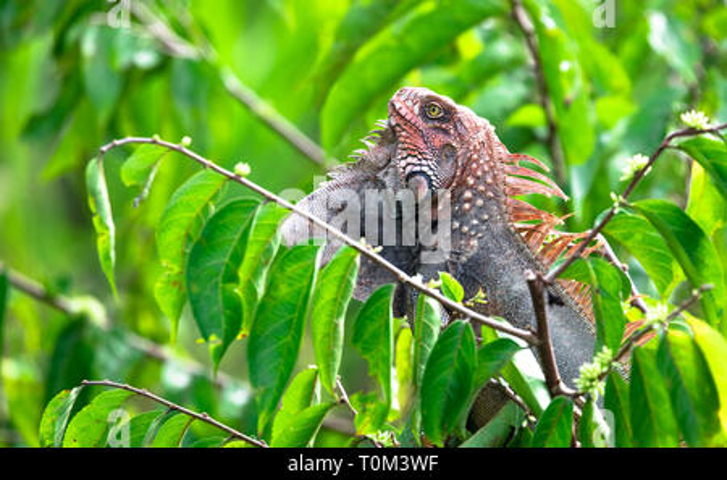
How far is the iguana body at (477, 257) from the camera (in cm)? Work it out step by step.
Endpoints: (329, 173), (594, 351)
Real span ~ 22.4 cm
Span in the image = sqrt((594 - 329)**2 + (351 - 173)**2) = 319 px
Focal length ~ 2280 px
Distance from the camera = focal length * real span / span in the image = 2280 * 22.4 / 319 = 160.1 cm
